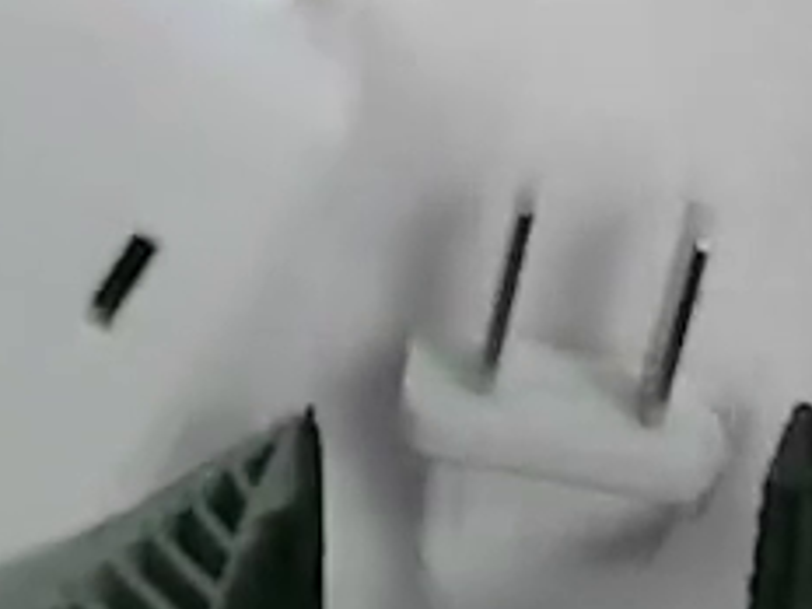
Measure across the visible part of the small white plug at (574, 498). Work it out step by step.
True size ≈ 2.2 cm
Opposite edges: (427, 501), (706, 496)
Size in pixels = √((706 − 427)² + (501 − 496)²) = 279 px
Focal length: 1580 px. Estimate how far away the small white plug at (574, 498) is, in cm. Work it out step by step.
Depth = focal length × true size / size in pixels = 1580 × 2.2 / 279 = 12.5 cm
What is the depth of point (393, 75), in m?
0.118
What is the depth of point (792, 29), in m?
0.118
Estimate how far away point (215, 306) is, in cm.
11.8
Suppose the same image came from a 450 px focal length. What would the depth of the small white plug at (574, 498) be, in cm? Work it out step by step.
Depth = focal length × true size / size in pixels = 450 × 2.2 / 279 = 3.5 cm
